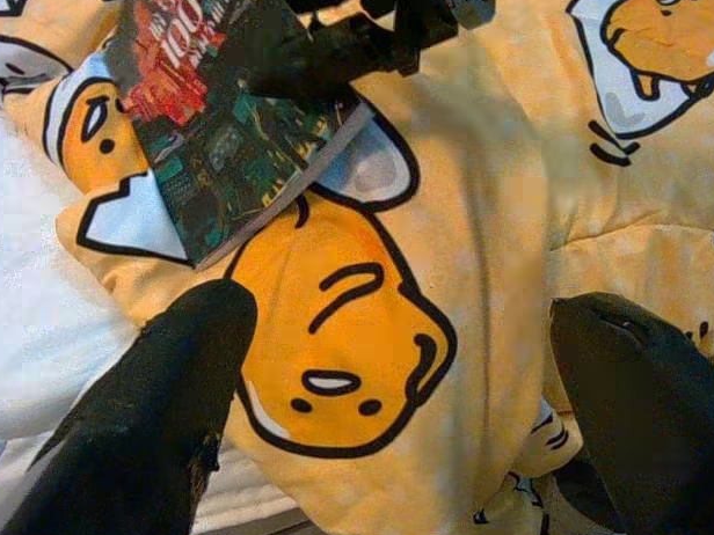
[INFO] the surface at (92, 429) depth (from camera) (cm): 5.7
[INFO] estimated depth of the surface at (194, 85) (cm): 29.1
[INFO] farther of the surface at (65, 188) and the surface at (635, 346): surface at (65, 188)
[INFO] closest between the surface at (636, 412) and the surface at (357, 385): surface at (636, 412)
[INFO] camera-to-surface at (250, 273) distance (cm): 25.7
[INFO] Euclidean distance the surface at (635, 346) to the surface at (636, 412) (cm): 1.0
